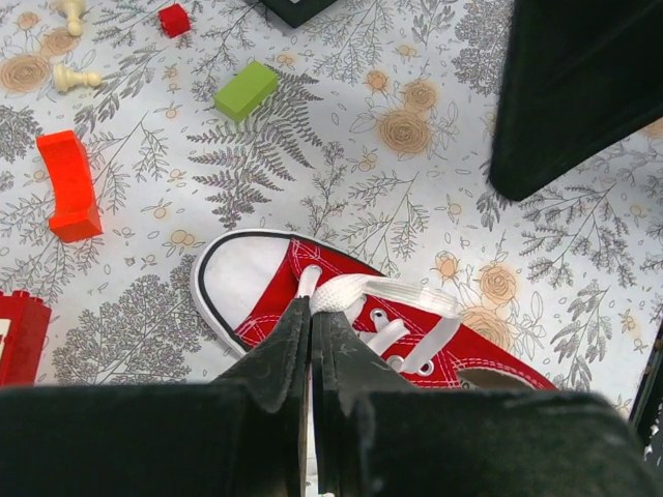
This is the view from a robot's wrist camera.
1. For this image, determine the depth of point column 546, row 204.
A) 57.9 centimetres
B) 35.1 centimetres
B
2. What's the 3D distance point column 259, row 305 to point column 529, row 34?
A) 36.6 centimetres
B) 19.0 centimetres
B
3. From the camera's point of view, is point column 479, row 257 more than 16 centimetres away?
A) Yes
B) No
A
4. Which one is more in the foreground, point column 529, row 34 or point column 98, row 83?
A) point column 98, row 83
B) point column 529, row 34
B
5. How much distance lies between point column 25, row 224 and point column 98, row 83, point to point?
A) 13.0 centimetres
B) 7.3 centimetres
A
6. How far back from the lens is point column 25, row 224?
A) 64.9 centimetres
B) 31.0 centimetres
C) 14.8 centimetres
B
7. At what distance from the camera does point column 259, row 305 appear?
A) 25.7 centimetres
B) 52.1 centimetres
A
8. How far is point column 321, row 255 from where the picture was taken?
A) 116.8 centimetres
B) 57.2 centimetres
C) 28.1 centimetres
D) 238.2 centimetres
C
